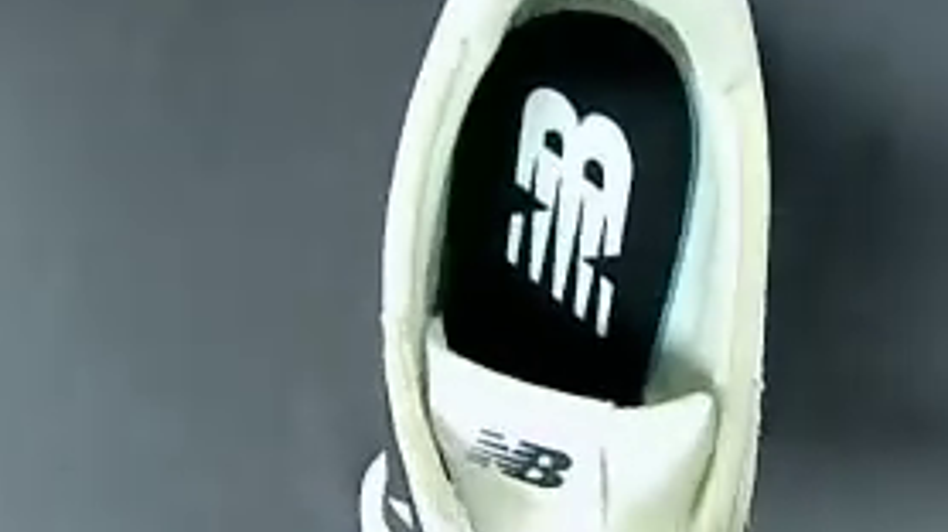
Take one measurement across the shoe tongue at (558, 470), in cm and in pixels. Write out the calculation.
Real size: about 4.9 cm
Edge pixels: (436, 440), (691, 504)
Apparent size = sqrt((691 - 436)^2 + (504 - 440)^2) = 263 px
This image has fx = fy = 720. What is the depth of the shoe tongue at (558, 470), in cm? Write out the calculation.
Depth = focal length * real size / apparent size = 720 * 4.9 / 263 = 13.4 cm
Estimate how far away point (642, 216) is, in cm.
17.4
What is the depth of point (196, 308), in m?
0.23
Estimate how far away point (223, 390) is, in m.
0.24
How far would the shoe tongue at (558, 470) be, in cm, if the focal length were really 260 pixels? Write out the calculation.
Depth = focal length * real size / apparent size = 260 * 4.9 / 263 = 4.8 cm
